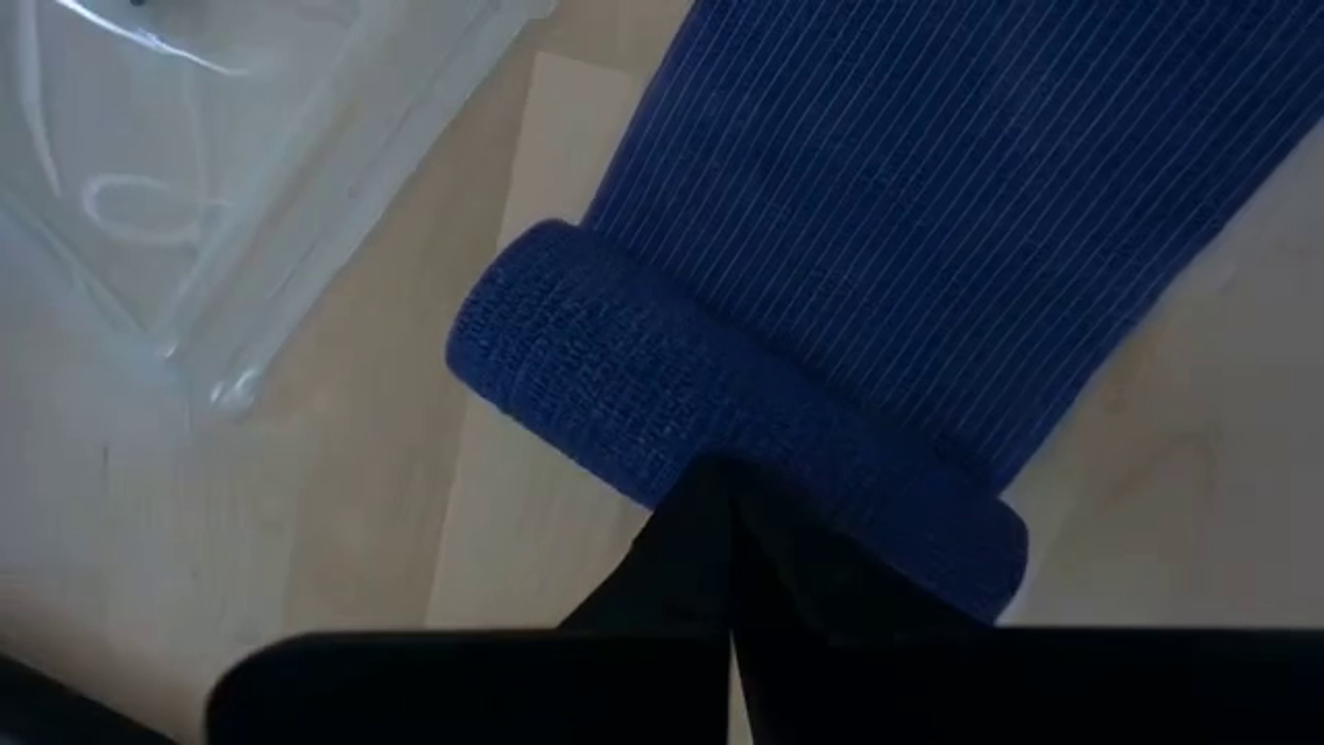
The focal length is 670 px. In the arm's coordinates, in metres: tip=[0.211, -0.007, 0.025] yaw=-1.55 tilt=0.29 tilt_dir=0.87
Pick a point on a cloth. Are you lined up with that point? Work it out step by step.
Cloth: pixel (925, 179)
Where the gripper would land: (748, 447)
Error right in the picture: about 0.031 m
Error up in the picture: about 0.052 m
Picture right, in the arm's axes = (cos(yaw), sin(yaw)) = (cos(-1.55), sin(-1.55)) = (0.021, -1.000)
Picture up, in the arm's axes = (-sin(yaw), cos(yaw)) = (1.000, 0.021)
Move = error right * picture right + error up * picture up = 0.031 * (0.021, -1.000) + 0.052 * (1.000, 0.021) = (0.053, -0.030) m
New position = tip + move = (0.211, -0.007) + (0.053, -0.030) = (0.264, -0.037) m
Distance to move = sqrt(0.053^2 + (-0.030)^2) = 0.061 m
Lined up (within 0.02 m)? 0.061 >= 0.02, so no
